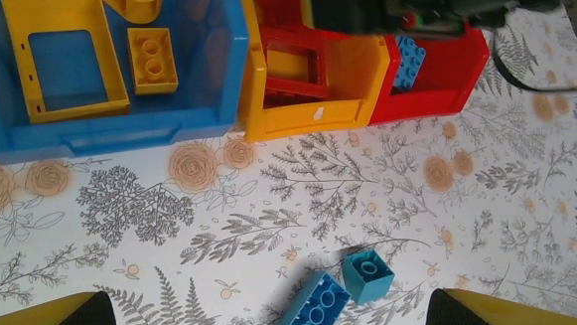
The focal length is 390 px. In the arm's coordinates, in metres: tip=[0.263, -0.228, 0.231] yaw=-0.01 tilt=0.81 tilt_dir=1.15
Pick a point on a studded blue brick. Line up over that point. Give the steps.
Studded blue brick: at (408, 59)
Spot straight below the gripper: (158, 288)
Error right in the image ≈ 0.237 m
Error up in the image ≈ 0.222 m
Image right, in the arm's axes = (cos(yaw), sin(yaw)) = (cos(-0.01), sin(-0.01)) = (1.000, -0.010)
Image up, in the arm's axes = (-sin(yaw), cos(yaw)) = (0.010, 1.000)
Move = error right × image right + error up × image up = 0.237 × (1.000, -0.010) + 0.222 × (0.010, 1.000) = (0.239, 0.220) m
Goal = tip + move = (0.263, -0.228) + (0.239, 0.220) = (0.502, -0.008) m
Distance to move = √(0.239² + 0.220²) = 0.325 m
Lined up already (within 0.02 m)? 0.325 ≥ 0.02, so no
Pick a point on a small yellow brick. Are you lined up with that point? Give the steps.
Small yellow brick: at (152, 61)
Spot straight below the gripper: (158, 288)
Error right in the image ≈ -0.018 m
Error up in the image ≈ 0.169 m
Image right, in the arm's axes = (cos(yaw), sin(yaw)) = (cos(-0.01), sin(-0.01)) = (1.000, -0.010)
Image up, in the arm's axes = (-sin(yaw), cos(yaw)) = (0.010, 1.000)
Move = error right × image right + error up × image up = -0.018 × (1.000, -0.010) + 0.169 × (0.010, 1.000) = (-0.016, 0.169) m
Goal = tip + move = (0.263, -0.228) + (-0.016, 0.169) = (0.247, -0.059) m
Distance to move = √((-0.016)² + 0.169²) = 0.170 m
Lined up (within 0.02 m)? 0.170 ≥ 0.02, so no
